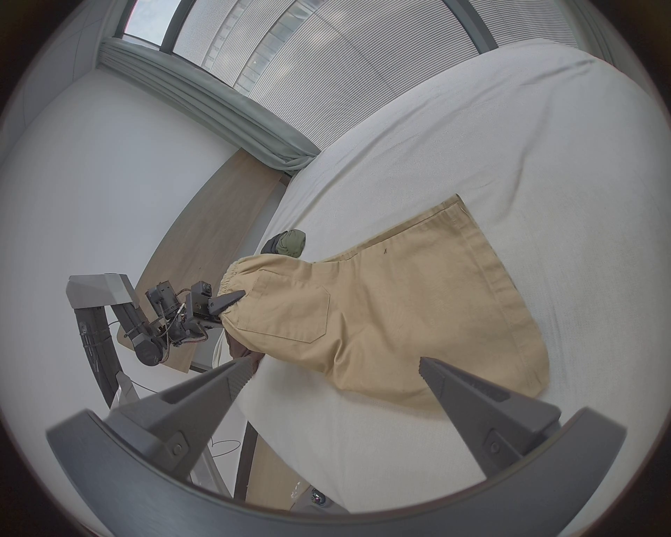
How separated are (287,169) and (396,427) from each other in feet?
4.744

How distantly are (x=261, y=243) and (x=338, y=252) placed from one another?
2.211 feet

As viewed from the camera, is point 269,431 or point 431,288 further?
point 269,431

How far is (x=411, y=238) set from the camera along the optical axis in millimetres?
269

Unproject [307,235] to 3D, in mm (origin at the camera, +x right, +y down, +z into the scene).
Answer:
(-86, -104, 564)

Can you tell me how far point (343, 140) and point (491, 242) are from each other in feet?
3.346

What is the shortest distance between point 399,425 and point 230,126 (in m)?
1.588

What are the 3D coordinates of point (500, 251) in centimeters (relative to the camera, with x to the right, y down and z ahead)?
(19.0, -2.0, 16.3)

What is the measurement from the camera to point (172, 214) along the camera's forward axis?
0.781m

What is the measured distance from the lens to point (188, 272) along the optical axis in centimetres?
77.0

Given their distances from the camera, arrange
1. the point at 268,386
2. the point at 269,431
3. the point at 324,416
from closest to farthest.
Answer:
1. the point at 324,416
2. the point at 269,431
3. the point at 268,386

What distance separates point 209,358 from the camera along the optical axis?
755mm

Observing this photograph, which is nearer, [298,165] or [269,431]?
[269,431]

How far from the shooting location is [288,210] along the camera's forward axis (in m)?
0.880

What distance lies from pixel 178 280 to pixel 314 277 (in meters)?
0.853

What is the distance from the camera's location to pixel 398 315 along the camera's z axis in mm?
229

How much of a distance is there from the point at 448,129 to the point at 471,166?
0.174 metres

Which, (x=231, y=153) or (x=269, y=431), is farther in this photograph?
(x=231, y=153)

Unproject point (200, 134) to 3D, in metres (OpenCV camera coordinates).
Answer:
(-0.974, -0.969, 0.928)

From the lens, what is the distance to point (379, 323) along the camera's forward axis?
24.1 cm

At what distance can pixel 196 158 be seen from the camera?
2.966 feet

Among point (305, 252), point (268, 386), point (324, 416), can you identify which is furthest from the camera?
point (305, 252)

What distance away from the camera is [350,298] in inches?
11.41
